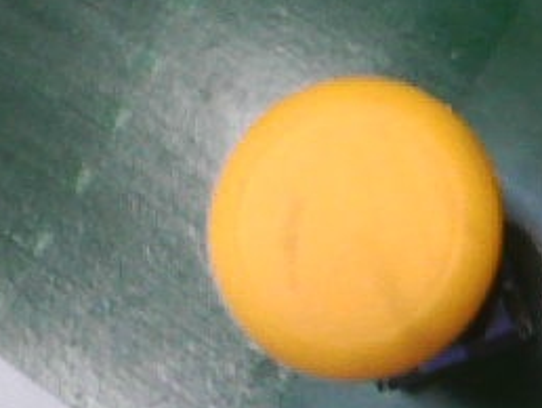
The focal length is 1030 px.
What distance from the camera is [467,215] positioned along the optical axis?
135mm

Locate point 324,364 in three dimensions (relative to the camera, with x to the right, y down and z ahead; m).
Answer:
(0.007, 0.022, 0.139)

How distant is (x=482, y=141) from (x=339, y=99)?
6.4 centimetres

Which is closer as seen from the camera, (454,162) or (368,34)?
(454,162)

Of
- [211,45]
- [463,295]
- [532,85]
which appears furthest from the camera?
[211,45]

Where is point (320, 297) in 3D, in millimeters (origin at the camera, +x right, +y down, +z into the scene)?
(7, 12, 138)

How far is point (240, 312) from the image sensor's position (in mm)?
144

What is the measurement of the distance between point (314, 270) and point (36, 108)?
0.355 ft

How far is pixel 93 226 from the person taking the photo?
0.22 m

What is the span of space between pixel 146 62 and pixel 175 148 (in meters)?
0.02

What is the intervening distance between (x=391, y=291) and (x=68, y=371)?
3.99 inches

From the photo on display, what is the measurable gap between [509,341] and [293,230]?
0.210ft

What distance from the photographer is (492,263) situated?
136 millimetres

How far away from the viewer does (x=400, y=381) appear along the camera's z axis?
19.4cm

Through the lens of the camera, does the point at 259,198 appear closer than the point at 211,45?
Yes

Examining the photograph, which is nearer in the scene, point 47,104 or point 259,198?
point 259,198

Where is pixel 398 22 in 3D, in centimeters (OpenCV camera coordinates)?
(2.5, -3.7, 20.7)

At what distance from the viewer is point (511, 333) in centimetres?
18.2

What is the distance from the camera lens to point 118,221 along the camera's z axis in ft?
0.72

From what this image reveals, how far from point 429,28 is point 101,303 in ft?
0.28

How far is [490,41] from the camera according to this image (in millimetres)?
201

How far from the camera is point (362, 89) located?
14.4 centimetres

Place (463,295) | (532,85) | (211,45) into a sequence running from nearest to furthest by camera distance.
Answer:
1. (463,295)
2. (532,85)
3. (211,45)
